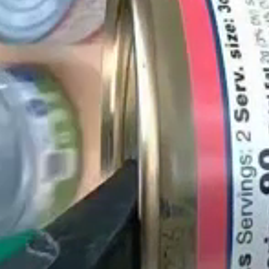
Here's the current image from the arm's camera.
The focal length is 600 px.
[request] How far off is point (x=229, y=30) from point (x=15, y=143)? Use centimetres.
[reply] 19.3 cm
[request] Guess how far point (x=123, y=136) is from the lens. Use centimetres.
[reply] 14.0 cm
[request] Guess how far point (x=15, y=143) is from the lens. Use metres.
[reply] 0.275 m
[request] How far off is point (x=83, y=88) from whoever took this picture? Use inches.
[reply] 11.2 in
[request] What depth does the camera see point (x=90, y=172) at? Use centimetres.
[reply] 28.9 cm
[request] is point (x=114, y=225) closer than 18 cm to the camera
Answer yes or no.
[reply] yes
